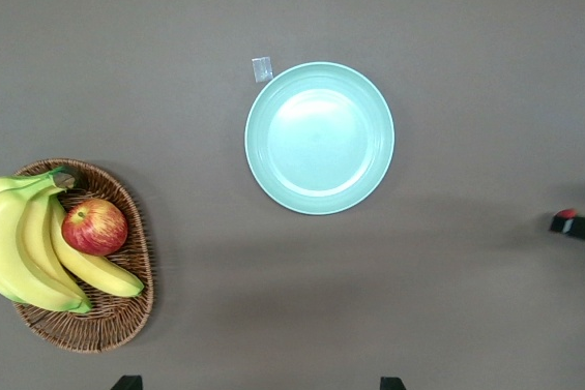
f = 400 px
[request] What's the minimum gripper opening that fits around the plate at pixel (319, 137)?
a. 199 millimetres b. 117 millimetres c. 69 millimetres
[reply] a. 199 millimetres
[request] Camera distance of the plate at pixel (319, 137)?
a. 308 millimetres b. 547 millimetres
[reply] b. 547 millimetres
